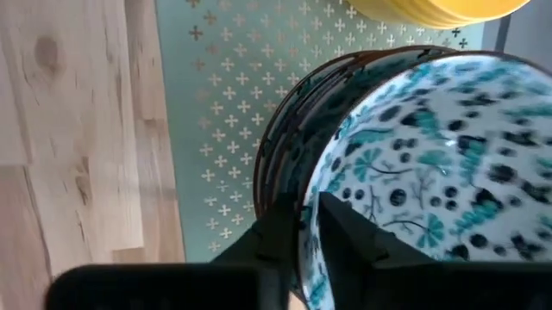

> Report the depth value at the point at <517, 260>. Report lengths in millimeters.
121
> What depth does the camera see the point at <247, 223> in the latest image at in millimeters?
184
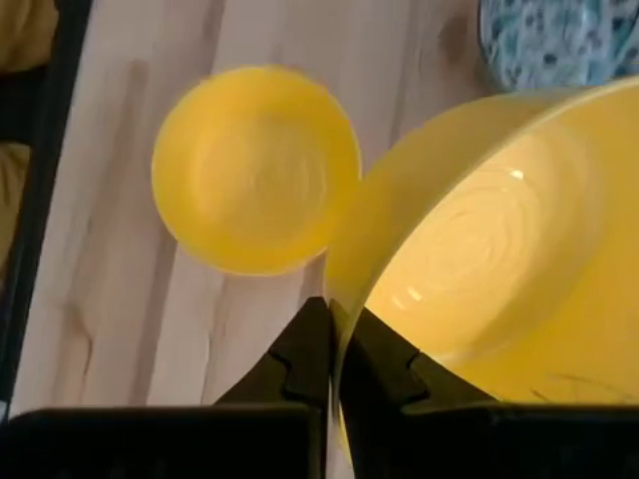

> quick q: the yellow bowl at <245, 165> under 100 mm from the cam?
no
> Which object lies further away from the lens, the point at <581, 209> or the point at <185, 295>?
point at <185, 295>
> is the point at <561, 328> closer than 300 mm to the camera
yes
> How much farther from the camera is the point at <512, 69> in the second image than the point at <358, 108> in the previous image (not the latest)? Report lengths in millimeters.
193
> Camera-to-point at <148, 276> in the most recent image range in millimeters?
287
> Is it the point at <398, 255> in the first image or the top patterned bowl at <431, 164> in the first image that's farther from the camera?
top patterned bowl at <431, 164> in the first image
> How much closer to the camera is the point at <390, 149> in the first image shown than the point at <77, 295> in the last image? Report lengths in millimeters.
144
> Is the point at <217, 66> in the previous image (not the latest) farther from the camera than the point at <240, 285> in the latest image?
no
